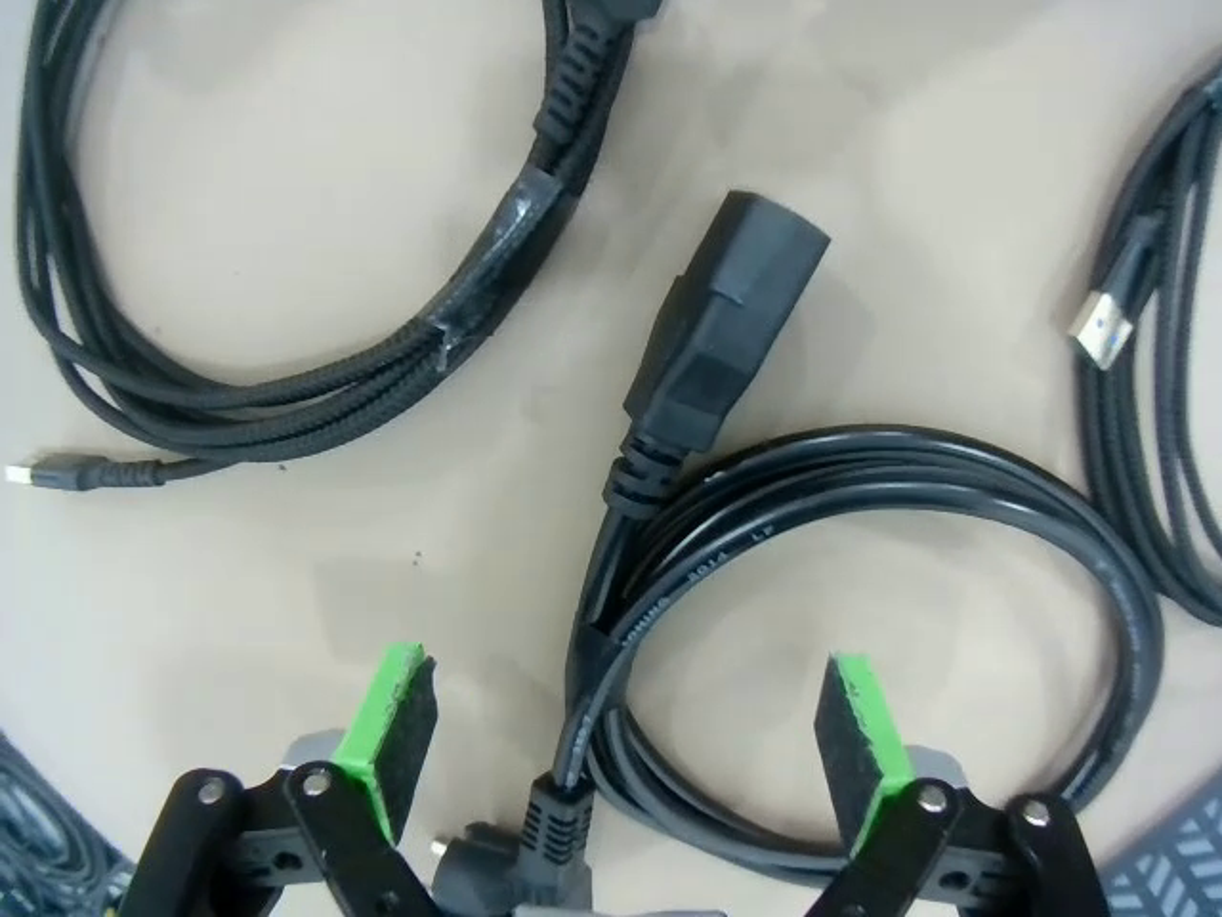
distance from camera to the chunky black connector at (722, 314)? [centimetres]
11.1 cm
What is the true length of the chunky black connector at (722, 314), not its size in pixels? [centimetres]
4.6 cm
